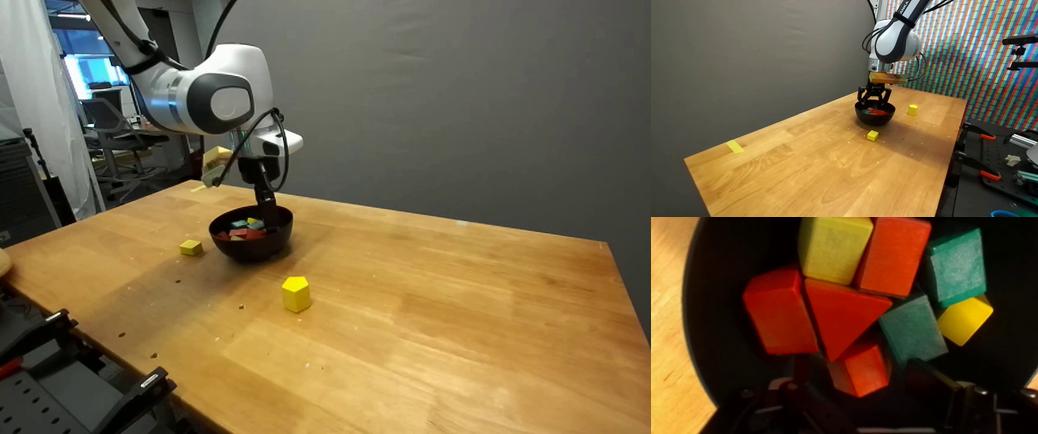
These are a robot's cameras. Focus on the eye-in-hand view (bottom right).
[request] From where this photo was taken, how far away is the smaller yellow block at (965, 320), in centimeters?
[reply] around 14.7 cm
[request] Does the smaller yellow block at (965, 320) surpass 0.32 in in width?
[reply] yes
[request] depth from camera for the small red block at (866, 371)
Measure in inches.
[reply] around 6.0 in
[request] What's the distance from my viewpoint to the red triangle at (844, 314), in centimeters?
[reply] around 13.5 cm
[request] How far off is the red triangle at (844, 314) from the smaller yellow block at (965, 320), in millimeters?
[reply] around 68 mm
